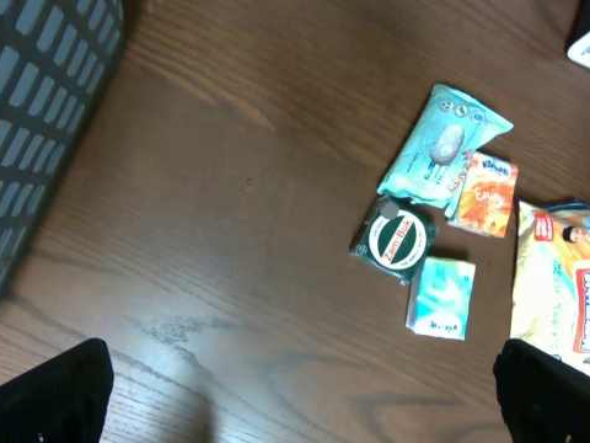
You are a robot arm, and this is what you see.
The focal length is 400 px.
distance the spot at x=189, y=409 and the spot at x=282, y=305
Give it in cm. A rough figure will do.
13 cm
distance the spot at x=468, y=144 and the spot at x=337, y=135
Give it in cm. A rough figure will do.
12 cm
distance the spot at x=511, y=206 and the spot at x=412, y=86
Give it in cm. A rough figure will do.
16 cm
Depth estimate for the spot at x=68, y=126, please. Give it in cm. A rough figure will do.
32 cm
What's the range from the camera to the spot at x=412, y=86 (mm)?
406 mm
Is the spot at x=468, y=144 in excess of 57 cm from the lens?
no
